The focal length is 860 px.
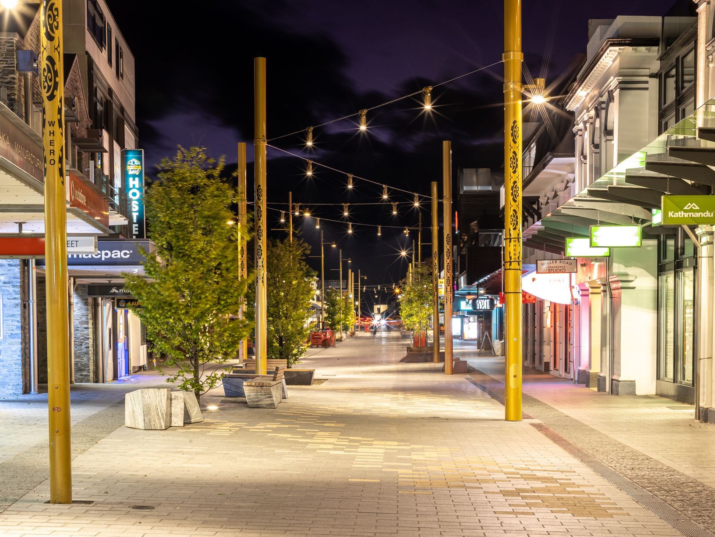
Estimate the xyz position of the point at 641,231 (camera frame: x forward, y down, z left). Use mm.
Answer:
(17469, -761, -5832)

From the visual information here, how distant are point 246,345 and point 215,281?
1596cm

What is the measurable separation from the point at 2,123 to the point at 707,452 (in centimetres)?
1001

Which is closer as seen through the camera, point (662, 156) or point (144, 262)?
point (662, 156)

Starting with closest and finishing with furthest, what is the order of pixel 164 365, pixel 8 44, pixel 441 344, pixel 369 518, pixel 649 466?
pixel 369 518 → pixel 649 466 → pixel 164 365 → pixel 8 44 → pixel 441 344

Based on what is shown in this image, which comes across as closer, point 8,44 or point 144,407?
point 144,407

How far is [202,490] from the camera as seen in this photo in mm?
8866

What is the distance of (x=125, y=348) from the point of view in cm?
2946

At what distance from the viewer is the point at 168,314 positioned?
15.5 metres

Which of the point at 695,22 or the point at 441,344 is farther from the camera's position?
the point at 441,344

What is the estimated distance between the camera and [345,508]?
8.04 meters

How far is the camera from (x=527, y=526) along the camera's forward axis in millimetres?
7391

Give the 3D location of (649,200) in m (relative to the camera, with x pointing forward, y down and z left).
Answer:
(14.98, -1.20, -5.15)

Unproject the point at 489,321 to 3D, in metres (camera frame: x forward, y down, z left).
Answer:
(58.97, 3.65, -9.13)

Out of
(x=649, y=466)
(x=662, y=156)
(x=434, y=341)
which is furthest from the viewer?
(x=434, y=341)

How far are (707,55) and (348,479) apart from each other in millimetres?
10996

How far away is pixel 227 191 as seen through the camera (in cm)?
1614

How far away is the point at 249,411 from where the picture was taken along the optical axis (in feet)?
54.3

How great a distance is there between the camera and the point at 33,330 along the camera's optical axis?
20.5m

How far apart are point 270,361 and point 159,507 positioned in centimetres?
1654

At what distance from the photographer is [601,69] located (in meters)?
21.6

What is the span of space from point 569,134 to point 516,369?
1357cm

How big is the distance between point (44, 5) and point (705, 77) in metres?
12.3
